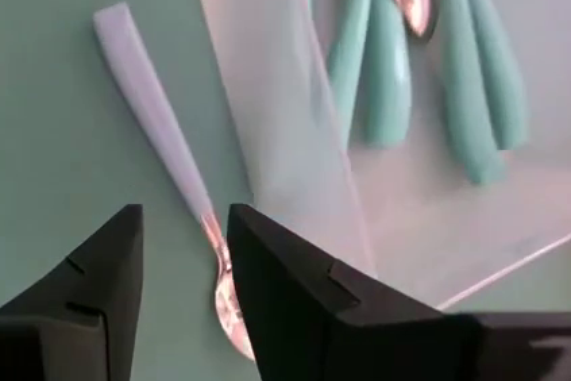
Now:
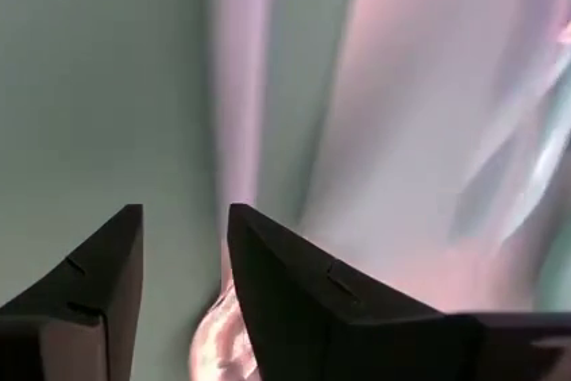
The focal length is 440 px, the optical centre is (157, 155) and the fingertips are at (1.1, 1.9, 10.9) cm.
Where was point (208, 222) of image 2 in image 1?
[192, 226]
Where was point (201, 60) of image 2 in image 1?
[125, 110]
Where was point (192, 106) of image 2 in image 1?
[136, 147]
